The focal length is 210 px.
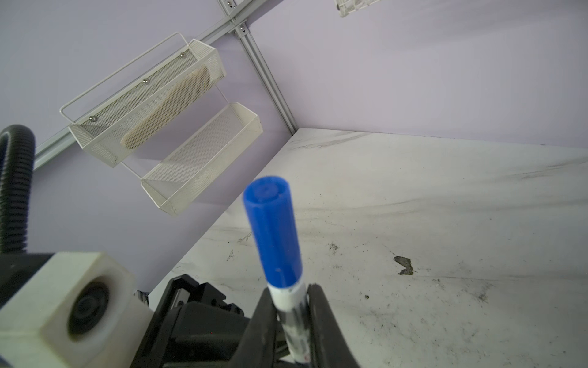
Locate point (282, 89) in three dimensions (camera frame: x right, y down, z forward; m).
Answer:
(-0.029, -0.292, 0.726)

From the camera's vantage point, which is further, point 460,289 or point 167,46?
point 167,46

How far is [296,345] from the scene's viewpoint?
0.08 m

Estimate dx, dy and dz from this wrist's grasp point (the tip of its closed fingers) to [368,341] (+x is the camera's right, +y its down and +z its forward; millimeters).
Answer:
(107, 155, 183)

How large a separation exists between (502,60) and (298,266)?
42.5cm

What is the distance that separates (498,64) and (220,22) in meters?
0.64

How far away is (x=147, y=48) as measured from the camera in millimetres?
514

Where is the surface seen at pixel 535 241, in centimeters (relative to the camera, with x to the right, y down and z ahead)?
(30.8, 7.5, 25.8)

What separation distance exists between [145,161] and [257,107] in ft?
1.23

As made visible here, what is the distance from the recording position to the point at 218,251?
22.19 inches

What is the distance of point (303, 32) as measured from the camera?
19.79 inches

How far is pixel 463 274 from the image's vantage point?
274 mm

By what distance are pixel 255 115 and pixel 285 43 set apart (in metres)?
0.21

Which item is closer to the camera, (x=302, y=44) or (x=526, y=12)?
(x=526, y=12)

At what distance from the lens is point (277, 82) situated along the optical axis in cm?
71.4

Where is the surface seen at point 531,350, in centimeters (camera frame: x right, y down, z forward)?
(24.5, 16.3, 20.8)

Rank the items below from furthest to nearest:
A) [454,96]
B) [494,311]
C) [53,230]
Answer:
1. [53,230]
2. [454,96]
3. [494,311]

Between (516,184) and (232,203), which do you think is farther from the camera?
(232,203)

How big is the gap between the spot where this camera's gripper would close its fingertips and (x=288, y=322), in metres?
0.02

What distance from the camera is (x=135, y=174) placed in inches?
21.38

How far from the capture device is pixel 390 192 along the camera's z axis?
41.1cm

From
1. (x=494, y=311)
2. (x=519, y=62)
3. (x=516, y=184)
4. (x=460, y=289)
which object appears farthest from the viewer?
(x=516, y=184)

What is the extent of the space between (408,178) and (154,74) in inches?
25.21

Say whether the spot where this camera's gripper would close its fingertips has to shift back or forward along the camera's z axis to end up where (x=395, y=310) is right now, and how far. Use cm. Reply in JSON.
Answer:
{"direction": "forward", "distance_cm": 19.0}

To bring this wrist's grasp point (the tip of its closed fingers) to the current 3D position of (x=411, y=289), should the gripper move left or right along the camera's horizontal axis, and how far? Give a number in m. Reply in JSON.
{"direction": "right", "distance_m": 0.172}

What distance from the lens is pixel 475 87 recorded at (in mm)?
341

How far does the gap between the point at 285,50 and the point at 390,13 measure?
30.9 cm
